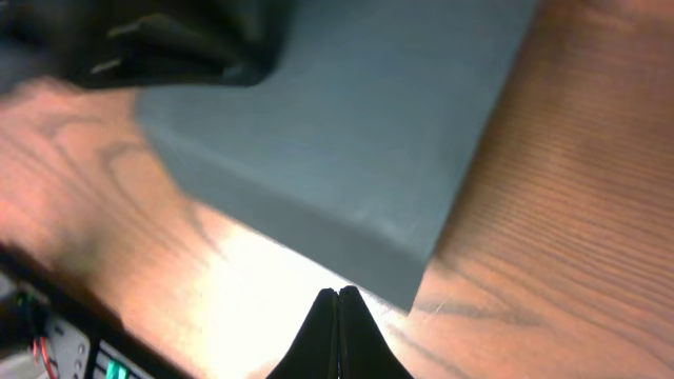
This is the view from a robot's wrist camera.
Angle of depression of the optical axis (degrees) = 70
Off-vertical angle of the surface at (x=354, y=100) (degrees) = 85
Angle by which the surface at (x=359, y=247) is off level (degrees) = 46
